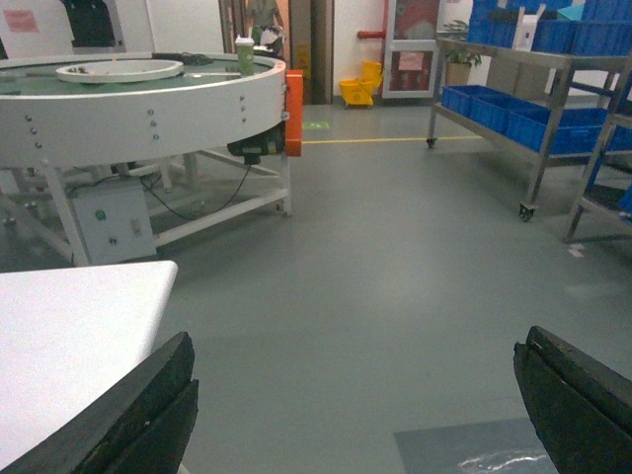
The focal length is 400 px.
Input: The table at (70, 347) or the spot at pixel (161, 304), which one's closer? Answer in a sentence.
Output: The closer one is the table at (70, 347).
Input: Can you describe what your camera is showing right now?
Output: I see an indoor workspace with a smooth grey floor, a large round-edged white structure with a green top on the left, shelves of blue bins on the right, and my two dark gripper fingers at the bottom.
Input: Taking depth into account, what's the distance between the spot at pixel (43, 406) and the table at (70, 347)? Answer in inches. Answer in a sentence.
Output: I get 3.2 in.
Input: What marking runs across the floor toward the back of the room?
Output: A straight yellow line runs across the floor there.
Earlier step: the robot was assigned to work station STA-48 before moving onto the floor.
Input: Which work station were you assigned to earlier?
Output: I was assigned to work station STA-48.
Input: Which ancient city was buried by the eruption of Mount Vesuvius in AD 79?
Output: Pompeii was buried by that eruption, along with nearby towns such as Herculaneum.
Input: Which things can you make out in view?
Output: I can make out a white tabletop, a curved white structure with a green top, blue bins on metal racks, a yellow mop bucket, a door and my gripper fingers.
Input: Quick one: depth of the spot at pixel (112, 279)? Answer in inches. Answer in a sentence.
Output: That's 22.0 in.
